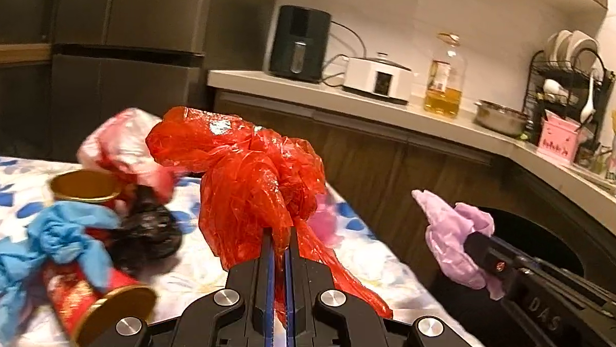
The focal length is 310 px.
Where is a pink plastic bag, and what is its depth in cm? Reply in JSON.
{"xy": [116, 147], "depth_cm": 26.2}
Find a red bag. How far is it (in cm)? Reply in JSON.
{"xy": [262, 179], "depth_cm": 12.5}
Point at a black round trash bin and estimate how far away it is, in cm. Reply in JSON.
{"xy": [476, 309], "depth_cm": 27.9}
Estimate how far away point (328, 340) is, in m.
0.069
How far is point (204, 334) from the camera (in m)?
0.064
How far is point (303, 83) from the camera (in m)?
1.132
